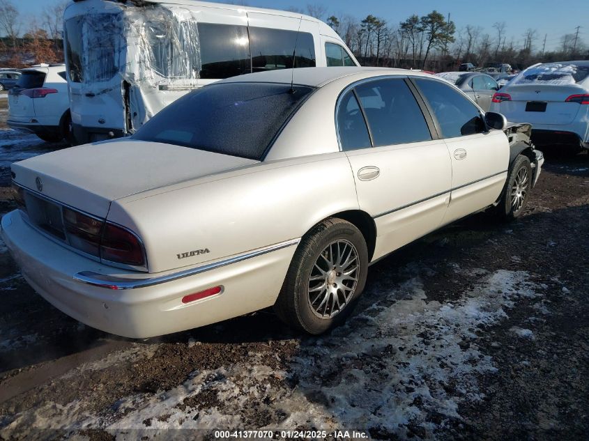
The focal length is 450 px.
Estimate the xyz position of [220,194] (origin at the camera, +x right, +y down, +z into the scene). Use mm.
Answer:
(-350, -126, 2119)

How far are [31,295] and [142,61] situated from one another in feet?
12.3

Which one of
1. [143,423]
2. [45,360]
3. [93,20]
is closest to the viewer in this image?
[143,423]

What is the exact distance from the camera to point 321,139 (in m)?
2.67

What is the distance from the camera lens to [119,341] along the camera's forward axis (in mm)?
2703

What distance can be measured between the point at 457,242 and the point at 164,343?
295cm

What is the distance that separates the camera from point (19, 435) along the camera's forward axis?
198 centimetres

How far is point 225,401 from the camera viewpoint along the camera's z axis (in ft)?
7.17

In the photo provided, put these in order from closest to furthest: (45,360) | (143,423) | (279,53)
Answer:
(143,423), (45,360), (279,53)

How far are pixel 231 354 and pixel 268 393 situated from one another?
40 centimetres

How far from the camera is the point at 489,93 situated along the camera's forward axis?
12.0 m

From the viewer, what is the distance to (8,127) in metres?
12.7

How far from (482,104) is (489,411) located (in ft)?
36.1

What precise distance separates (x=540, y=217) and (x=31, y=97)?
9.32 meters

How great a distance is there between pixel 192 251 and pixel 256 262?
14.4 inches

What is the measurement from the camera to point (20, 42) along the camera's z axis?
4572 centimetres

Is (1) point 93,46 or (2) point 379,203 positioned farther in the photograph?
(1) point 93,46

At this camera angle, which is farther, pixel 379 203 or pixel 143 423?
pixel 379 203

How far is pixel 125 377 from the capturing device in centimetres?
238

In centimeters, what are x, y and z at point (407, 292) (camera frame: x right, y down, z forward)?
(84, 53, 333)

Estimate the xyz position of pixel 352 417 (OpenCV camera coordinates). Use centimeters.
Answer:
(27, 92, 209)

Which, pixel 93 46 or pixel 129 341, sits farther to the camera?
pixel 93 46

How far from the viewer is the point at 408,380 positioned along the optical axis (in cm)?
235
